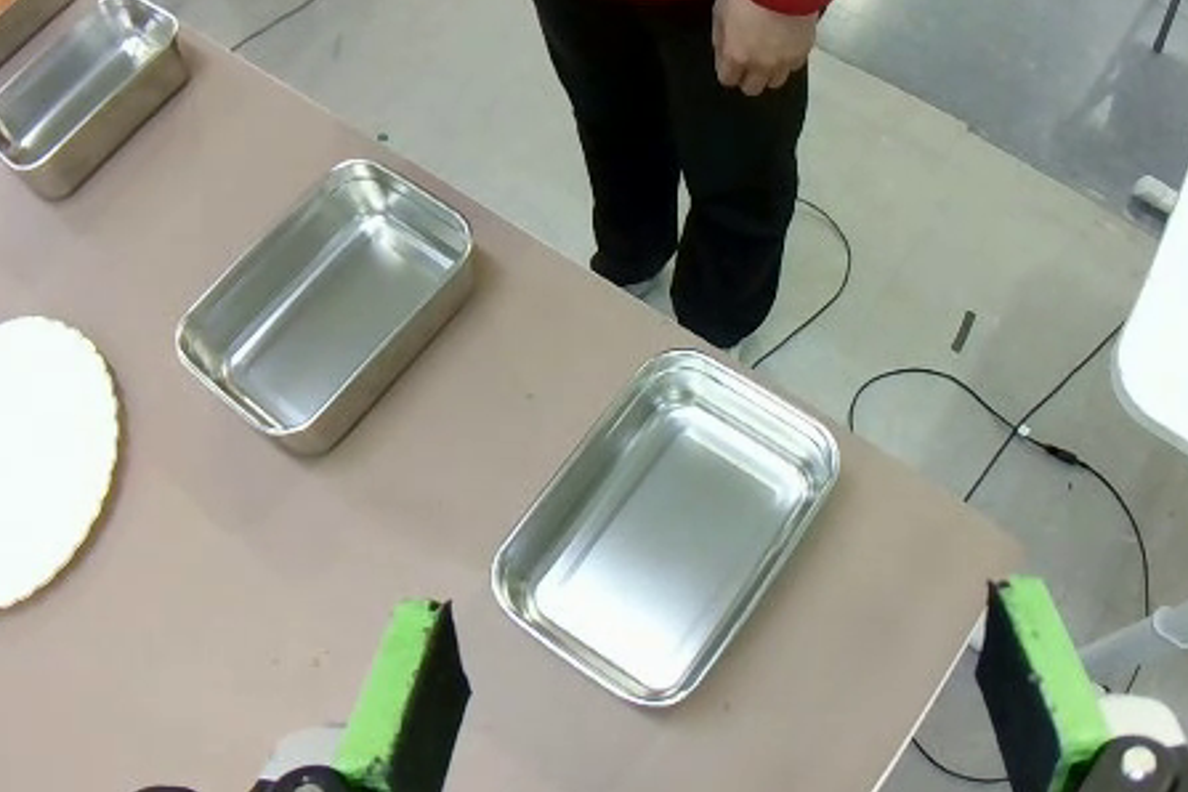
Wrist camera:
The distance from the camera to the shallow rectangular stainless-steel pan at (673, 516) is 0.562 meters.
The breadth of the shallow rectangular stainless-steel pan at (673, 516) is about 0.132 meters.
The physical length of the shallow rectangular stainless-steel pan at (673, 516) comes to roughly 0.189 meters.
